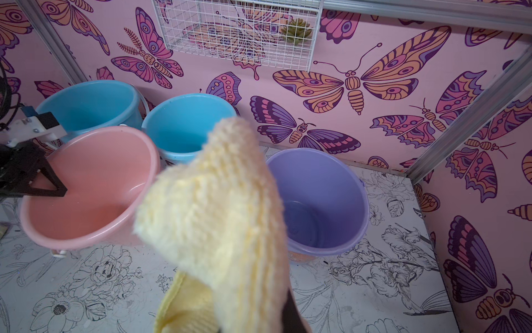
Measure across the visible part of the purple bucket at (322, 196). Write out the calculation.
True span ≈ 20.3 cm
Edge pixels: (309, 148), (335, 255)
Apparent span = √((335 - 309)² + (255 - 148)²) = 110 px
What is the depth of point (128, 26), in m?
0.514
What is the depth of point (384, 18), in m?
0.385
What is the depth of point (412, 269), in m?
0.441
